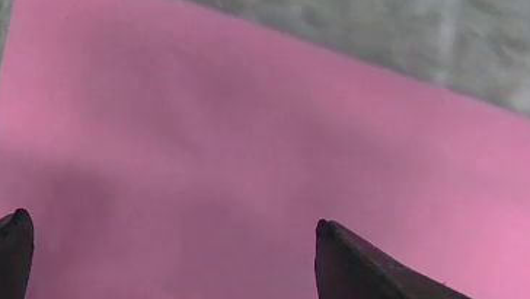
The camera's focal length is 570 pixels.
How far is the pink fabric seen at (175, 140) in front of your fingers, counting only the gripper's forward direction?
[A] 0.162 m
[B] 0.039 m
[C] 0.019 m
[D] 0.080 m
[B]
